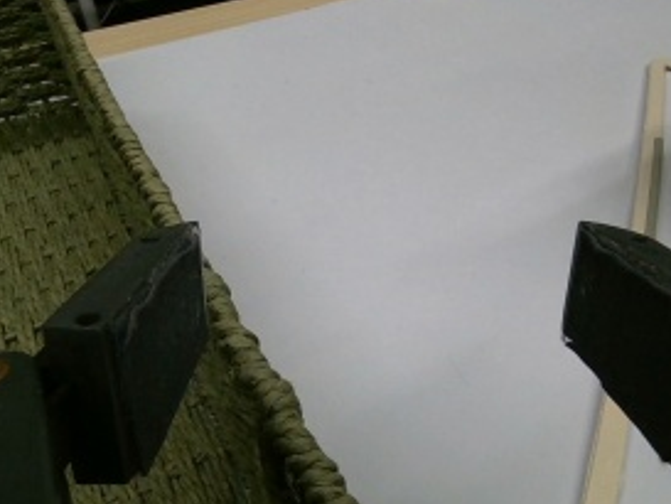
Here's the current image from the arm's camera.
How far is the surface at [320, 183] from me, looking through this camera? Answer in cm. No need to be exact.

34 cm.

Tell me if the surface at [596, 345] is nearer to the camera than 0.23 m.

Yes.

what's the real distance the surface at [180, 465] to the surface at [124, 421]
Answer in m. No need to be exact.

0.15 m.

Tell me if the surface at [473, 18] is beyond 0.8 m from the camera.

No.

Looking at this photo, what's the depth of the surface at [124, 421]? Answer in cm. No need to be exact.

7 cm.

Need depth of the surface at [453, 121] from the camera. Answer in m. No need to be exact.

0.39 m.

